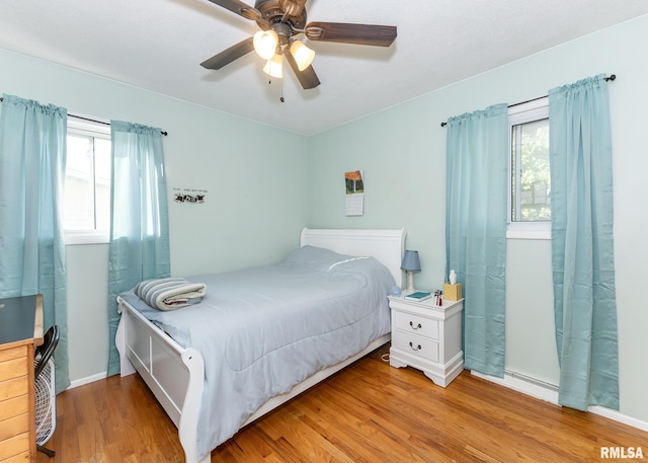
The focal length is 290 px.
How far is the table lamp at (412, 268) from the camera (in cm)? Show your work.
Edges: (411, 249), (411, 292)
Actual size ≈ 39.6 cm
Apparent size = 292 − 249 = 43 px
Distance from the camera = focal length × actual size ÷ apparent size = 290 × 39.6 ÷ 43 = 267.1 cm
